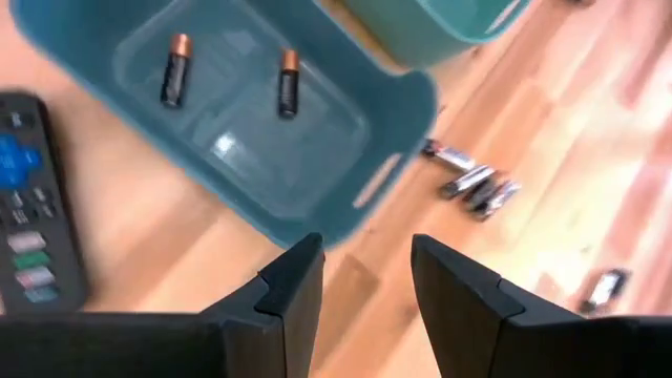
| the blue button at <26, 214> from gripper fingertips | 20.5 cm |
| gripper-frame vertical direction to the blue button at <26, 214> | down |
